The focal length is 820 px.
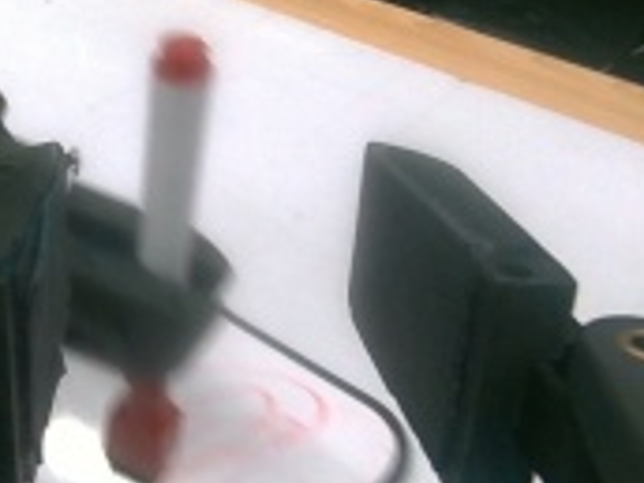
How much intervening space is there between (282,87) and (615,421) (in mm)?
362

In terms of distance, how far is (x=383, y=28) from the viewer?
520mm

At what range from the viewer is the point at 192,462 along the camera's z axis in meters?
0.23

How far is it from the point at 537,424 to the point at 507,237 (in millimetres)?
18

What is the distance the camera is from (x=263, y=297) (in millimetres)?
297

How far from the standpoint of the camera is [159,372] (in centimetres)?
16.8

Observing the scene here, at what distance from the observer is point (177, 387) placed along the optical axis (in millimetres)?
254

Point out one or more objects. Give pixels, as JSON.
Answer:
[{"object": "marker", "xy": [170, 177]}]

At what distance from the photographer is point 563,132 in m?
0.41

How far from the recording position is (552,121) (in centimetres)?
41.9

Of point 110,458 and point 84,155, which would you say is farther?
point 84,155

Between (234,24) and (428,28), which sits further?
(428,28)

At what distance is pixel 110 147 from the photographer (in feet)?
1.17

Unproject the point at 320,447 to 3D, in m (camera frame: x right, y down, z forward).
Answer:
(-0.002, 0.060, 0.248)

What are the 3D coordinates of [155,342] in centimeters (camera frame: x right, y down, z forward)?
(-3.4, 2.0, 16.2)

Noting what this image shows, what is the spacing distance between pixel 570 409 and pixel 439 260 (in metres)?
0.02

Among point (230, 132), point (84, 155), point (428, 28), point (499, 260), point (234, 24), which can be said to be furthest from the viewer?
point (428, 28)
